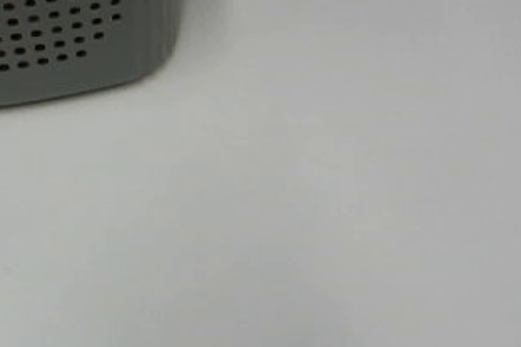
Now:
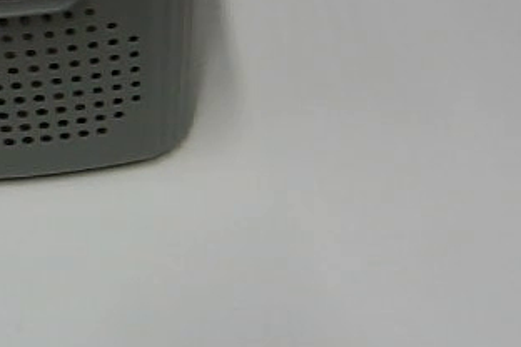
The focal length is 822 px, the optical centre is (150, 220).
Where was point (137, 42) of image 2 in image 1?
out of view
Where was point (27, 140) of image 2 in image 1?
[3, 68]
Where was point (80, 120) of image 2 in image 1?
[58, 44]
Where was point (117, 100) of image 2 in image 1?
[96, 20]
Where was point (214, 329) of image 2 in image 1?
[208, 257]
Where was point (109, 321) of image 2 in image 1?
[100, 253]
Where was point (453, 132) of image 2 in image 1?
[451, 36]
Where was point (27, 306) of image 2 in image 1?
[15, 241]
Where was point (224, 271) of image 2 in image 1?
[217, 196]
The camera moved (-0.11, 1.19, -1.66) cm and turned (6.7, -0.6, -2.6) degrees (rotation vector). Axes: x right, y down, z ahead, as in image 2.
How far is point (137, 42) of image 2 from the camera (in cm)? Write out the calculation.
Same point in image 1: out of view, so can't triangulate
Depth by eye ≈ 41.3 cm
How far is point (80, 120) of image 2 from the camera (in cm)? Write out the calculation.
Same point in image 1: (58, 44)
Lens distortion: small
Without the rotation = (58, 44) rotated by (-6.7, 0.6, 2.6) degrees = (74, 139)
Disparity in y = 139 - 120 = 19 px
Pixels from centre = 139 - 220 = -81 px
Depth = (focal length * move down - pixels from centre * move ahead) / disparity = (822 * 1.19 - (-81) * (-1.66)) / 19 = (978.18 - 134.46) / 19 = 843.72 / 19 = 44.4 cm
